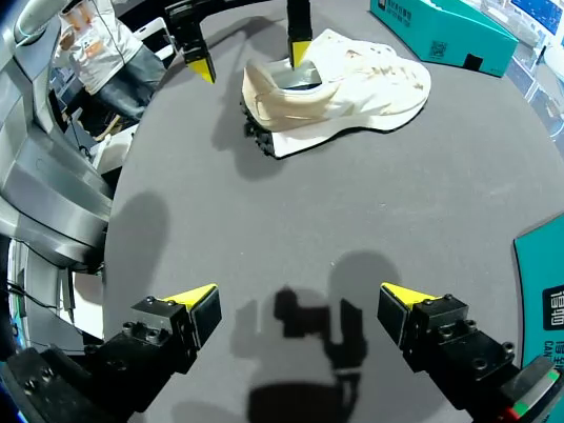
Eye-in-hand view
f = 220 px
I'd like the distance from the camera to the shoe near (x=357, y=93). ~8.3 in.
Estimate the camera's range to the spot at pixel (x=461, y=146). ~9.5 in.
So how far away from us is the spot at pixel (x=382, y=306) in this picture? ~4.1 in.
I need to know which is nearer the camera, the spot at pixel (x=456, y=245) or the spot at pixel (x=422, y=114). The spot at pixel (x=456, y=245).
